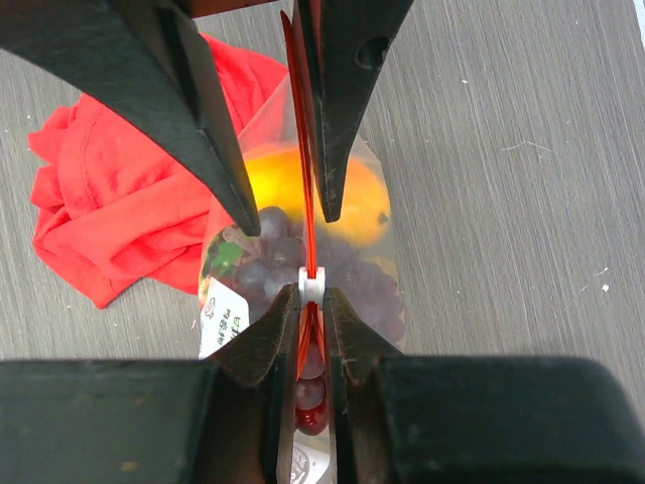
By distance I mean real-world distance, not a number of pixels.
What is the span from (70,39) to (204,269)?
171 mm

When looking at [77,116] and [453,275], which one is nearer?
[77,116]

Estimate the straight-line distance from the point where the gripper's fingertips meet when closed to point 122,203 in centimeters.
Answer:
20.3

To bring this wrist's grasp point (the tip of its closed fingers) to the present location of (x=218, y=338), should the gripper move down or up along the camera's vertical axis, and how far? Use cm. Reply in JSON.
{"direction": "down", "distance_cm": 2.6}

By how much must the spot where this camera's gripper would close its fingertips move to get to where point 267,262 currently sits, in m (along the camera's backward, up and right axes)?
(-0.056, 0.010, -0.024)

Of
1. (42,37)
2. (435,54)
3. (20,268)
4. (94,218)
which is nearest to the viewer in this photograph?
(42,37)

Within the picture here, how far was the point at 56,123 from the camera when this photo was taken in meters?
0.33

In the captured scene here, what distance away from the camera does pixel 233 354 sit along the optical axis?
83 millimetres

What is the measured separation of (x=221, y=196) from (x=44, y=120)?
33.7cm

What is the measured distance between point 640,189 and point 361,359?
48.8 centimetres

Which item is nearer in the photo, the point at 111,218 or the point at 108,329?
the point at 111,218

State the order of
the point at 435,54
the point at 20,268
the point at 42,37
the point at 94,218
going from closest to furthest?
the point at 42,37 → the point at 94,218 → the point at 20,268 → the point at 435,54

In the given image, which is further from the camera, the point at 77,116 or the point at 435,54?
the point at 435,54

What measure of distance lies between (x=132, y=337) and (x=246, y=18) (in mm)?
324

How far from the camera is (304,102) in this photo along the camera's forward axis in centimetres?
12.5

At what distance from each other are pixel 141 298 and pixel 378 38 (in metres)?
0.34

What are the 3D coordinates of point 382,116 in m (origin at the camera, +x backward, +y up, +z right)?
(-0.395, 0.130, 0.065)

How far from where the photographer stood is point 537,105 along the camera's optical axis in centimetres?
41.3

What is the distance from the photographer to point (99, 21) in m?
0.06

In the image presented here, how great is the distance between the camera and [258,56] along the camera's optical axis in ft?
1.23

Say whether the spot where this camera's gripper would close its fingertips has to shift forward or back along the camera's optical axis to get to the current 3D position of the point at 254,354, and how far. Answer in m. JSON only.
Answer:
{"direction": "back", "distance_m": 0.066}

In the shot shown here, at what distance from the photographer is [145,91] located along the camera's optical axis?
0.08 meters

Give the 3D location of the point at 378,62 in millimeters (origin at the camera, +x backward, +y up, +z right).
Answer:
(-93, 44, 14)

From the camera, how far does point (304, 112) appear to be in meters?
0.13

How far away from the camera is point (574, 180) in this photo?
41.4cm

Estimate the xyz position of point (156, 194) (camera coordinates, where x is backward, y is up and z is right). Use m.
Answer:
(-0.291, 0.039, -0.118)

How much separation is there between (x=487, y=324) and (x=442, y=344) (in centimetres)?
5.1
